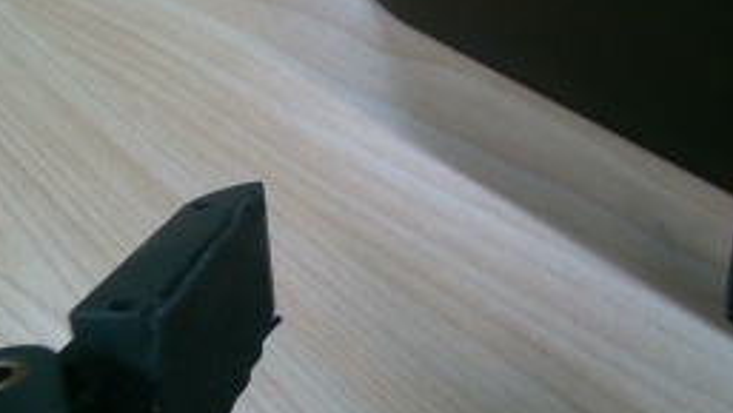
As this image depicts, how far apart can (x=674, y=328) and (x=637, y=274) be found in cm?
1.4

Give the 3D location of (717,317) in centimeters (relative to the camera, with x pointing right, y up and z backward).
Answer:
(7.9, -2.5, -13.1)

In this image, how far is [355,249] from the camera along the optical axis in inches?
6.25

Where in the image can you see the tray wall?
(643,44)

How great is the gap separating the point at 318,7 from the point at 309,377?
0.113m

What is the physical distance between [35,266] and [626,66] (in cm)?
15.9

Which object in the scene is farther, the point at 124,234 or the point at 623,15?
the point at 124,234

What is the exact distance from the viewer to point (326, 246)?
161 mm

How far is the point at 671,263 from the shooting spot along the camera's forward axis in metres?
0.139

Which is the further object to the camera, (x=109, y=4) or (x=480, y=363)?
(x=109, y=4)

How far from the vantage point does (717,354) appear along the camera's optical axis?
129 millimetres

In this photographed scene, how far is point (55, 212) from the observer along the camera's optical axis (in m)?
0.184

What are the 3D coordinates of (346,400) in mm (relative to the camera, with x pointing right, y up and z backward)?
(-4, -44, -144)

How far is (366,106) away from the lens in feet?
0.578

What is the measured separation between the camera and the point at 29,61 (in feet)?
0.695

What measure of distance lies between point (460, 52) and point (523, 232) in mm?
58

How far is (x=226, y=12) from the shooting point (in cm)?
20.3

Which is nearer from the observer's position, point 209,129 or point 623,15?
point 623,15
